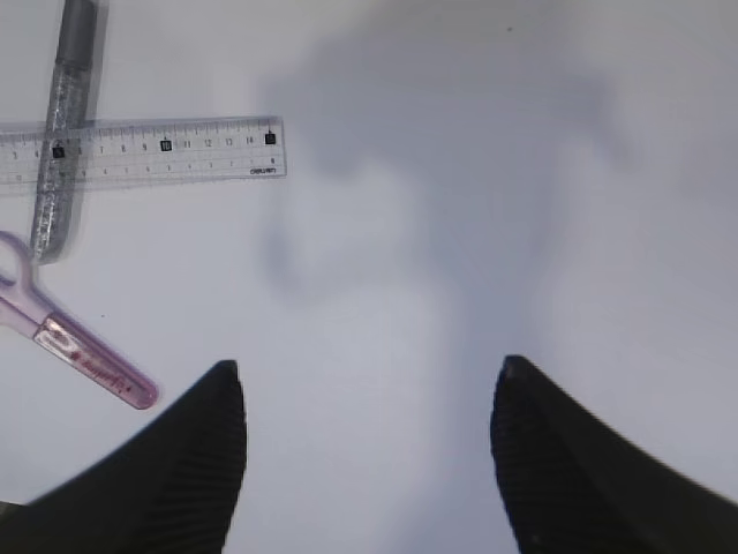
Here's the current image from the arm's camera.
(1) Need to know: does aligning with the silver glue pen require a leftward move of the jaws?
Solution: Yep.
(2) Is the ruler on the gripper's line, within 5 cm?
Solution: Nope.
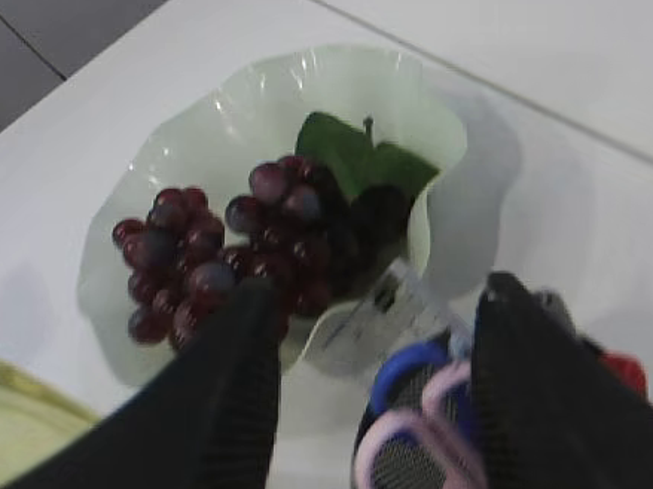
(3) Need to know: does aligning with the plate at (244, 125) require a leftward move of the jaws?
Solution: Yep.
